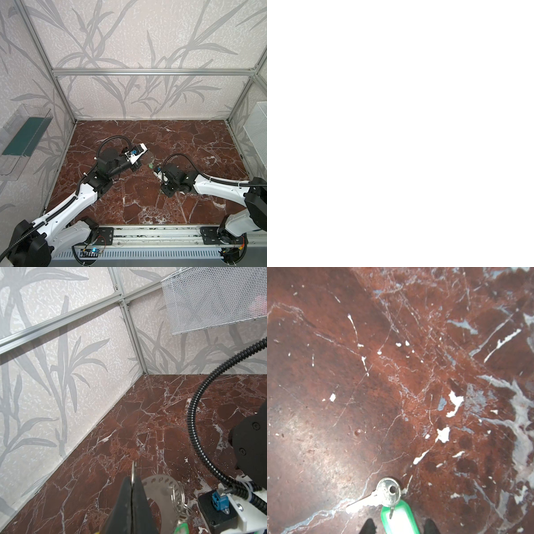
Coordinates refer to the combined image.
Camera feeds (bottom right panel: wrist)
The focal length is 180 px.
How far forward must the end effector still travel before its fingertips draw level with the keys @ x=386, y=492?
33 millimeters
Is the arm lined up on the keys @ x=386, y=492, give or take 30 millimeters?
Yes
